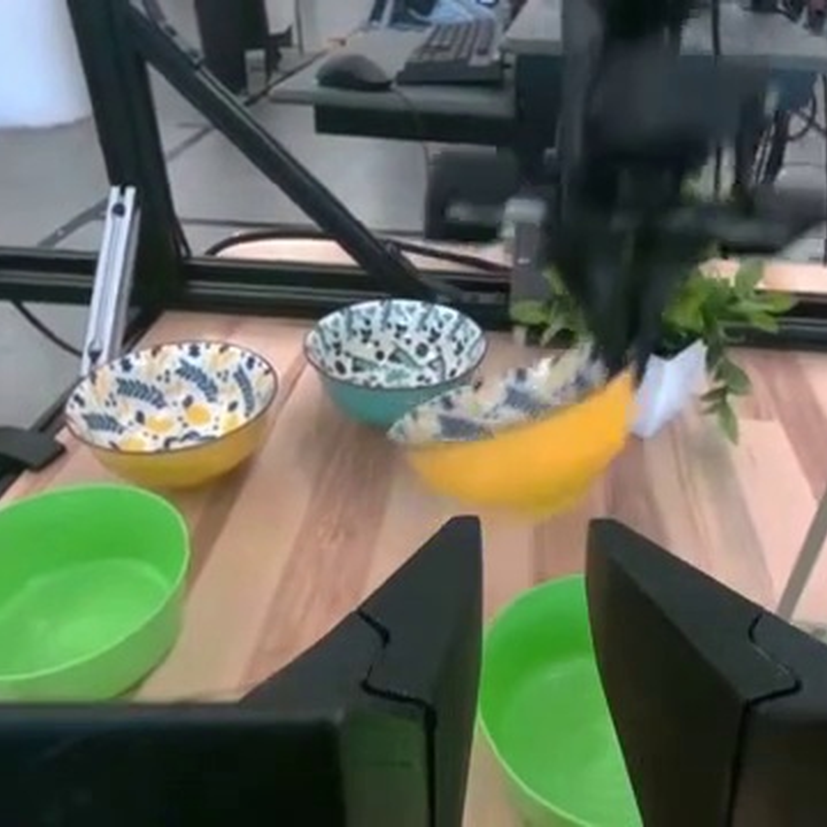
Q: From the gripper's fingertips, which is farther away: the teal-patterned bowl located at <396, 348> or the green bowl located at <42, 609>?
A: teal-patterned bowl
Q: Vertically in the frame, which direction is the green bowl located at <42, 609> from the lemon-patterned bowl located at <171, 405>: down or up?
A: down
Q: Is the green bowl located at <42, 609> to the right of the lemon-patterned bowl located at <171, 405> or to the left of it, in the image?
A: left
